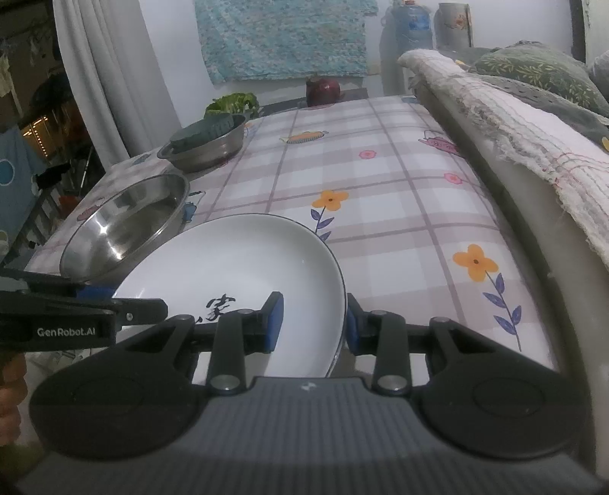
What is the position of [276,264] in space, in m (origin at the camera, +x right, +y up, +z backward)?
(-0.021, -0.021, -0.185)

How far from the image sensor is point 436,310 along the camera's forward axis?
158 millimetres

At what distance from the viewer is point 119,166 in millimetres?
639

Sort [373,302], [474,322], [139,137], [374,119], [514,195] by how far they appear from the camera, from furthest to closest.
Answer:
[139,137]
[374,119]
[514,195]
[373,302]
[474,322]

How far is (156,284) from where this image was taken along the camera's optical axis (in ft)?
0.63

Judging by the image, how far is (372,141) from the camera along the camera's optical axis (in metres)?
0.36

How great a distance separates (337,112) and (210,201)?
0.30 meters

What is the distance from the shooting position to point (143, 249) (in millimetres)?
203

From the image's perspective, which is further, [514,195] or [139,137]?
[139,137]

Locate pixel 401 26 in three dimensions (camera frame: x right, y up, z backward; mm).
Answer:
(601, 1327, -1422)

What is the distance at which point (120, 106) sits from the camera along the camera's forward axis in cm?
136.7

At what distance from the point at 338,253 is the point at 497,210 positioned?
0.559ft

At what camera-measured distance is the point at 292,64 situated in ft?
6.08

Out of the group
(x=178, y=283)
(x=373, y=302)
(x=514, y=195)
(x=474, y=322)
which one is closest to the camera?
(x=474, y=322)

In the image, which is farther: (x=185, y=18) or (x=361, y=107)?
(x=185, y=18)

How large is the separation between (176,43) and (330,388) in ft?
7.27

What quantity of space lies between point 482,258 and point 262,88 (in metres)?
2.21

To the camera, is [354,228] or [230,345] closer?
[230,345]

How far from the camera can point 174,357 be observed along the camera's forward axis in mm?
63

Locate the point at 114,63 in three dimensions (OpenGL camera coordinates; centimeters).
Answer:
(-120.5, 104.9, -122.7)

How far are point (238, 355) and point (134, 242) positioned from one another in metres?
0.30

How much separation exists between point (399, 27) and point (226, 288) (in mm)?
1974

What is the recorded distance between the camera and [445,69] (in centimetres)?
43.9
